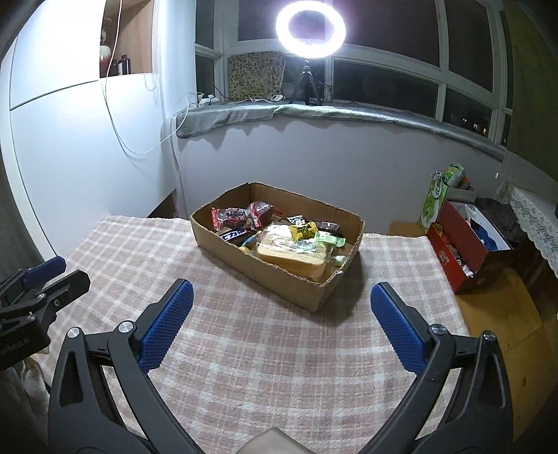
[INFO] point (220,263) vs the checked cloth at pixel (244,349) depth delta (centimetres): 12.3
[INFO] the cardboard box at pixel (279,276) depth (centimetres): 25.5
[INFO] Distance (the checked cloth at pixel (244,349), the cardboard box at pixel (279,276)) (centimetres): 10.2
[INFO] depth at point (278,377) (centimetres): 19.1
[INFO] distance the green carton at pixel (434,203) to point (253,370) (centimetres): 87.1
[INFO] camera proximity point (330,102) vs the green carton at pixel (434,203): green carton at pixel (434,203)
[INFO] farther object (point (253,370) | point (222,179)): point (222,179)
